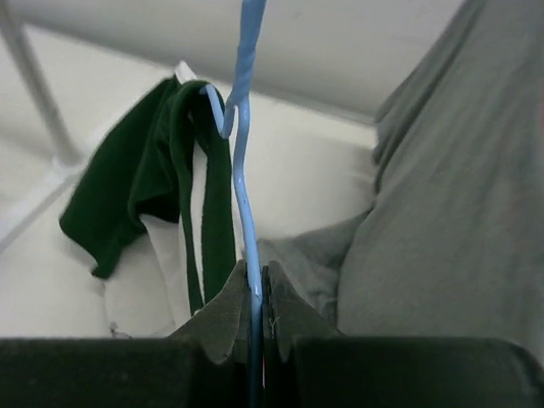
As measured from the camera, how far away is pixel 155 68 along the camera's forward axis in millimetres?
745

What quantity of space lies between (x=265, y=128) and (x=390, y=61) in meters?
0.23

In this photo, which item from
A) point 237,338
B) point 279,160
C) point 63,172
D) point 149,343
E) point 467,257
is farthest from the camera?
point 279,160

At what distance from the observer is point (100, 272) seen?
0.52m

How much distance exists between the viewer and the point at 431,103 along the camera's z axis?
1.331 feet

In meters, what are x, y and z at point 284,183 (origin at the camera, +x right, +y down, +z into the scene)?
(0.020, -0.033, 0.644)

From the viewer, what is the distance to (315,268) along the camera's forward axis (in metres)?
0.55

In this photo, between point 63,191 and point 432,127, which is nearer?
point 432,127

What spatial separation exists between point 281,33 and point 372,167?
27.4 centimetres

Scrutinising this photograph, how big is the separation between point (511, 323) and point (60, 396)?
25.1 cm

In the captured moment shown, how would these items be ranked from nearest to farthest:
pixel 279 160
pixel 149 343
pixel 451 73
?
pixel 149 343, pixel 451 73, pixel 279 160

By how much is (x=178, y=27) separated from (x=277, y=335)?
2.485 ft

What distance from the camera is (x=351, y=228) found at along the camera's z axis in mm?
579

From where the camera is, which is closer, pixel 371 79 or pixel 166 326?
pixel 166 326

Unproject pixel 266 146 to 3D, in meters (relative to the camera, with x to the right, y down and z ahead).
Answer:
(-0.010, -0.096, 0.677)

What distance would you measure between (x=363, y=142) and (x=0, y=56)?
0.68 meters

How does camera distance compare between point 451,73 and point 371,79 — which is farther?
point 371,79

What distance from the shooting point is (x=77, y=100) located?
0.69 metres

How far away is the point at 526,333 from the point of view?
215mm

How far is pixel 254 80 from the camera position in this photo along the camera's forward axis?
2.549 feet

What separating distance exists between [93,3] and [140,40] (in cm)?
10.2

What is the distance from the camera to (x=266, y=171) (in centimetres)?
65.2

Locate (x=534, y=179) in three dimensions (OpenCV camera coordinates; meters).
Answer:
(0.148, -0.014, 0.230)
